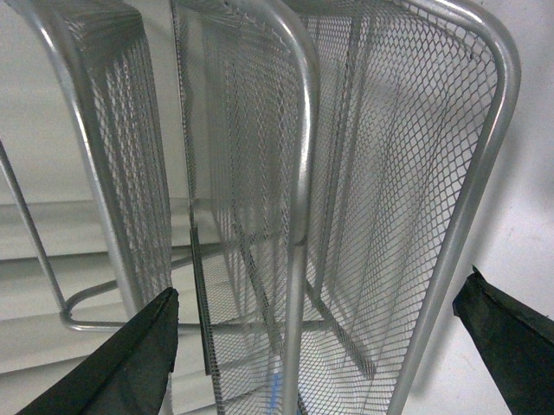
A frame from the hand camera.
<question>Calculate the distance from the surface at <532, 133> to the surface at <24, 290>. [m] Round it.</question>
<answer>~0.52 m</answer>
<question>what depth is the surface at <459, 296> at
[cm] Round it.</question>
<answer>Looks like 11 cm.</answer>
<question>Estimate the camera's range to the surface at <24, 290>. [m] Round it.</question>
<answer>I'd estimate 0.43 m.</answer>
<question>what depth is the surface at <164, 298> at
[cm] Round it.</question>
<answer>9 cm from the camera.</answer>
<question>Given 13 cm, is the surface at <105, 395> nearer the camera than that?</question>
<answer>yes</answer>
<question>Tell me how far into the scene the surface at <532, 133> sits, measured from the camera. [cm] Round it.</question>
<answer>13 cm from the camera.</answer>
